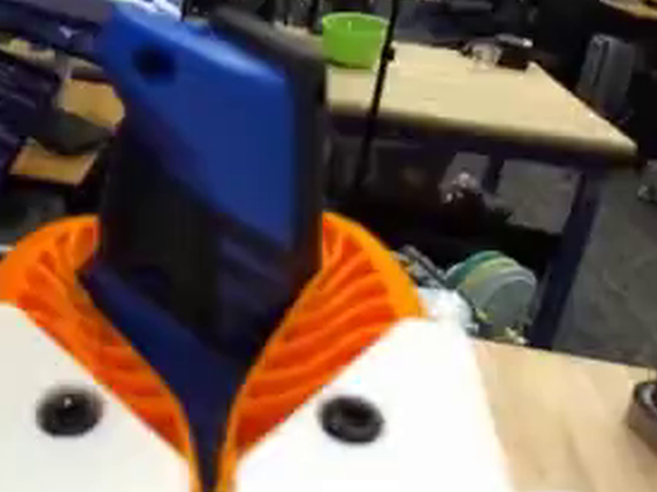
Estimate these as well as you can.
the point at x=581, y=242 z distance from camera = 248.8cm
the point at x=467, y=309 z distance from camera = 107.6cm
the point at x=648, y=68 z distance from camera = 545.8cm
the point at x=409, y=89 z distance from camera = 263.7cm
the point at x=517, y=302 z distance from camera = 125.2cm
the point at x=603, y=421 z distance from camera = 87.8cm
